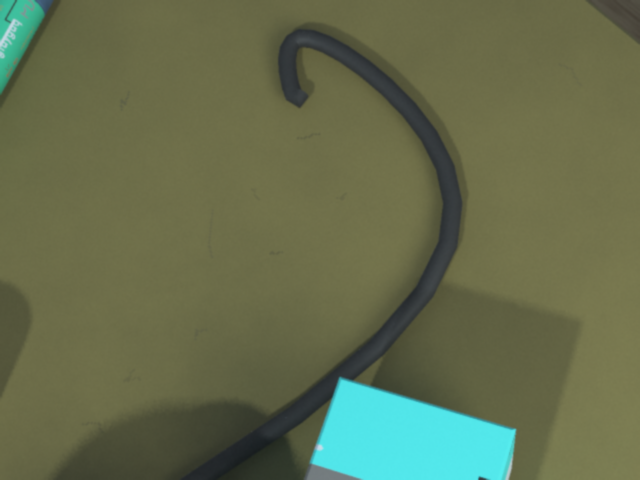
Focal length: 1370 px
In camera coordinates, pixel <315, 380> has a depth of 0.413 m.
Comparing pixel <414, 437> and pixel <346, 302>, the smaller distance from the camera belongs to pixel <414, 437>.
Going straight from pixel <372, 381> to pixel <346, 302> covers 0.027 m.
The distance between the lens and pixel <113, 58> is 0.468 m.
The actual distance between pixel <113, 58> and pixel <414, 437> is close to 0.184 m.
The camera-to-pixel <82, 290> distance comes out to 0.432 m.
